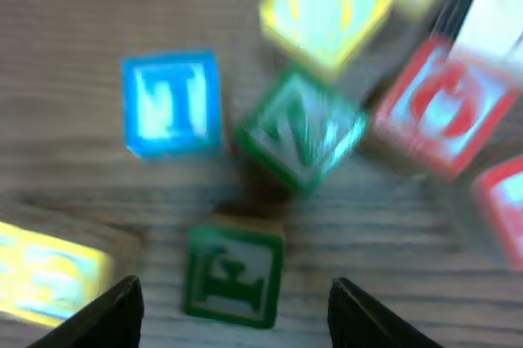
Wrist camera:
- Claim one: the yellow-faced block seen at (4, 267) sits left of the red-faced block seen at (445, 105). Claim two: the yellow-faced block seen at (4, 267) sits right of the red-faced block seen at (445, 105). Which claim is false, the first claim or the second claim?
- the second claim
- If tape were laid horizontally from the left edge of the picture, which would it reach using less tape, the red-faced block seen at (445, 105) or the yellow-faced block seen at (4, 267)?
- the yellow-faced block
